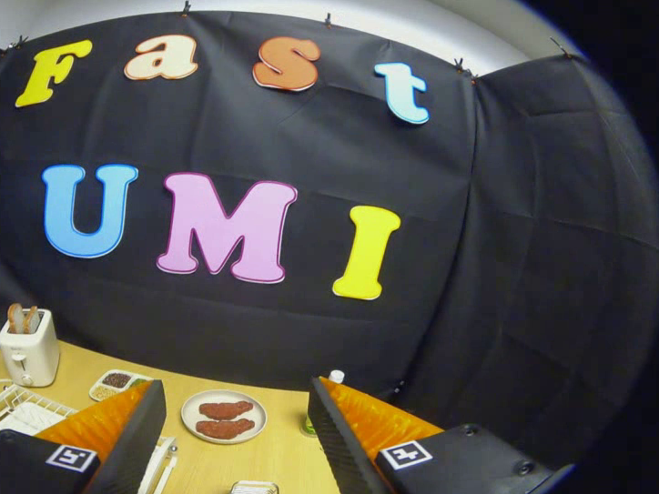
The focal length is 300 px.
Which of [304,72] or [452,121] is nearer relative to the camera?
[304,72]

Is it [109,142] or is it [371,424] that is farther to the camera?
[109,142]

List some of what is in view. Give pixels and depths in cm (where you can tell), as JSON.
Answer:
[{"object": "wooden table", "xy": [279, 464], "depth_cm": 44.8}, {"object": "white wire dish rack", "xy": [1, 408]}, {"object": "white toaster", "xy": [29, 347], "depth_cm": 35.5}, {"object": "green bottle", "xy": [308, 426]}]

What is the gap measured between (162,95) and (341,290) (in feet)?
2.765

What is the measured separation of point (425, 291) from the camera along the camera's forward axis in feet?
3.217

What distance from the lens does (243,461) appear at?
430 mm

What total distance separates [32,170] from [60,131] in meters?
0.173

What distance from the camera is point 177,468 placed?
13.94 inches

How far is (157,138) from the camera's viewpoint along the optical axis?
671 mm

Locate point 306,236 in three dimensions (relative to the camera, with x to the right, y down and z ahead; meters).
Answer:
(-0.063, -0.035, 0.826)

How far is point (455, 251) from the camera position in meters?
0.995

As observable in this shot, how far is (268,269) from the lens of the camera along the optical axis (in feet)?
2.643

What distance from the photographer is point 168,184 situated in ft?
2.285

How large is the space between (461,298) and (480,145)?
0.618 meters

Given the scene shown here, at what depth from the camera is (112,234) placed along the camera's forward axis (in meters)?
0.665

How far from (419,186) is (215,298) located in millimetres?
736

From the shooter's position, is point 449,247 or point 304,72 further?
point 449,247

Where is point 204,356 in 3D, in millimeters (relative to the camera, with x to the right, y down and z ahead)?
(-360, 380, 781)
